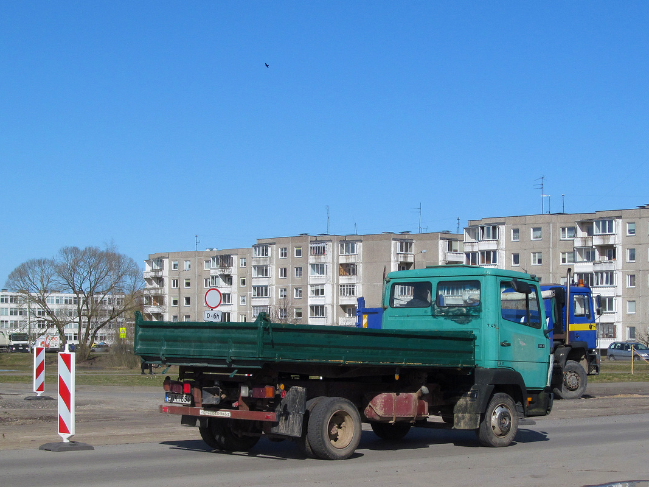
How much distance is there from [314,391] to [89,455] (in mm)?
3221

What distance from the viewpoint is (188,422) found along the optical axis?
10911 millimetres

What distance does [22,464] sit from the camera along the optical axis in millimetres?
9915

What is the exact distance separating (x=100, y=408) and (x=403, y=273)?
9.75 meters

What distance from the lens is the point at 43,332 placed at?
78.2 m

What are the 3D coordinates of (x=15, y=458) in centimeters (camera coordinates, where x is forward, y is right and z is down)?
(1046, -402, 280)

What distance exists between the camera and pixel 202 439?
1245 cm

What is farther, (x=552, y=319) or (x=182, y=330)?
(x=552, y=319)

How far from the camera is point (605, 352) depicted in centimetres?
7745

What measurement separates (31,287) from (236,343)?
2711 inches

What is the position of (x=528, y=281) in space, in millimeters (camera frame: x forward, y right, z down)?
(12737, 3252, 605)

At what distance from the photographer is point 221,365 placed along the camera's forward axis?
9868 millimetres

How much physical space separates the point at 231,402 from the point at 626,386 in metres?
23.3

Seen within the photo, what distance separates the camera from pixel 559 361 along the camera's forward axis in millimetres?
23160

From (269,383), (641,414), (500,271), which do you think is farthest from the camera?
(641,414)

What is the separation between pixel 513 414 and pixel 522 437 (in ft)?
4.82

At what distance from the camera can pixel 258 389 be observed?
992 centimetres

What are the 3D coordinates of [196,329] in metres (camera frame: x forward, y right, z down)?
(10.19, -1.62, 1.09)

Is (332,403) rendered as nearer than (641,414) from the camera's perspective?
Yes

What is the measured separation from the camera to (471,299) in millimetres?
12126

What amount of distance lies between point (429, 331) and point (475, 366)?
99 cm

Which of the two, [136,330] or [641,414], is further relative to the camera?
[641,414]

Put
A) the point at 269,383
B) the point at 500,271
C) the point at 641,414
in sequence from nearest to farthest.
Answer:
the point at 269,383
the point at 500,271
the point at 641,414
